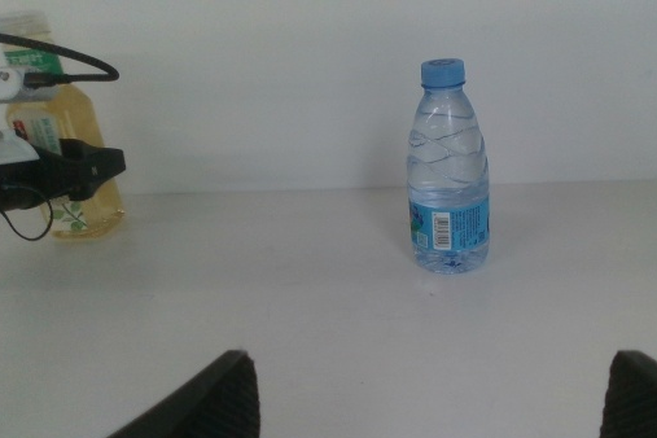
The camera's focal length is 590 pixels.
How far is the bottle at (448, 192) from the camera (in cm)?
47.3
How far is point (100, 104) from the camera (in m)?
0.64
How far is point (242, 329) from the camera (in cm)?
43.5
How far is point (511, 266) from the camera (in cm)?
49.7
